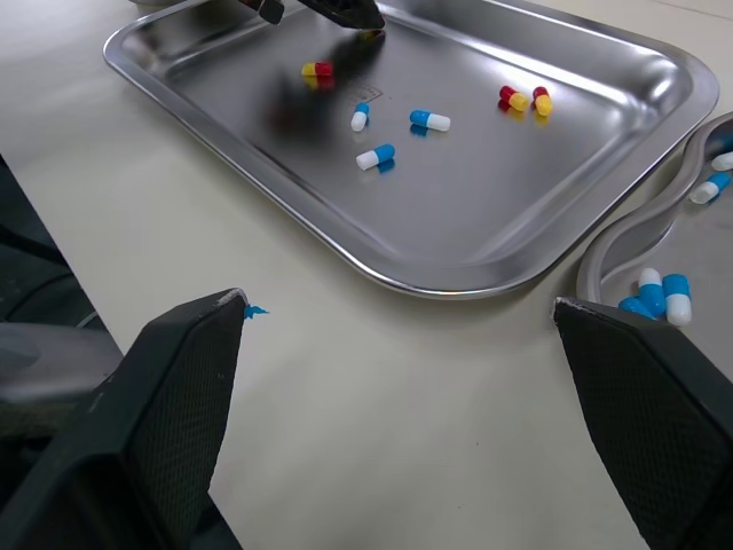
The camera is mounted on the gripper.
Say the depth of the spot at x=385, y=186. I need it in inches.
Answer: 8.4 in
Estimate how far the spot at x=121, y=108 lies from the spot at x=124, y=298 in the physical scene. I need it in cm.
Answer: 16.3 cm
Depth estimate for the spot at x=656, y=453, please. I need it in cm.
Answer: 6.8 cm
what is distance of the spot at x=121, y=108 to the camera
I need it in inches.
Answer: 11.2 in
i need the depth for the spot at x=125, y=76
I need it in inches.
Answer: 10.1 in
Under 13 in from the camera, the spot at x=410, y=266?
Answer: yes
